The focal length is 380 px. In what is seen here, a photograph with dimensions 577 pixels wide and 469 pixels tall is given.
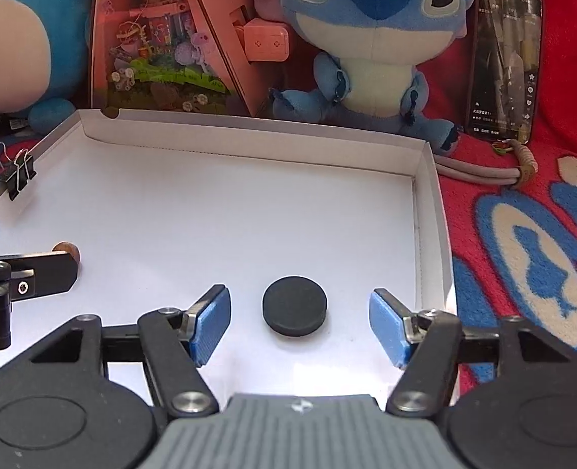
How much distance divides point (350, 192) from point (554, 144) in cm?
24.5

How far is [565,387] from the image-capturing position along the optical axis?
0.170 feet

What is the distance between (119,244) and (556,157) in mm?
383

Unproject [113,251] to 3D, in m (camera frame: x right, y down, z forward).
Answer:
(-0.109, 0.012, 0.219)

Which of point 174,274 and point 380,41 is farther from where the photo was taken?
point 380,41

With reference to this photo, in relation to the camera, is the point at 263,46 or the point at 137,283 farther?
the point at 263,46

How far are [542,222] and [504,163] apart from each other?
7.5 cm

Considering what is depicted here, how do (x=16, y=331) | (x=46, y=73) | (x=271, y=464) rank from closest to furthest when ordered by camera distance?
1. (x=271, y=464)
2. (x=16, y=331)
3. (x=46, y=73)

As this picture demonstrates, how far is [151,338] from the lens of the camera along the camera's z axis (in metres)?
0.08

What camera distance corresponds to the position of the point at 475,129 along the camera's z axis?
12.69 inches

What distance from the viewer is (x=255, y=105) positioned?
0.31m

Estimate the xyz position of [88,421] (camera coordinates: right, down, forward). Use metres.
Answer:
(-0.032, 0.031, 0.050)

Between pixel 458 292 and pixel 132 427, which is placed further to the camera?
pixel 458 292

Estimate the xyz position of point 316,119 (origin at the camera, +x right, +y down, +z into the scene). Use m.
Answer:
(0.022, -0.090, 0.289)

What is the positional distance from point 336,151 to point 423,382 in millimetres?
222

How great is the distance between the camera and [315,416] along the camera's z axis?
0.06 meters

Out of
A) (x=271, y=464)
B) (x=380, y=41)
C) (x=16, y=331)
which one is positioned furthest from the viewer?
(x=380, y=41)

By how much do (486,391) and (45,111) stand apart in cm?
41.3

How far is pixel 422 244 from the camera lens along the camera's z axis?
218mm

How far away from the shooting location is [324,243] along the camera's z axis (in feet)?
0.74

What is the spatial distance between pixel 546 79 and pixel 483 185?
0.16 m

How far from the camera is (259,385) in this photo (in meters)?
0.17

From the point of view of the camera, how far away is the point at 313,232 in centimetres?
23.2
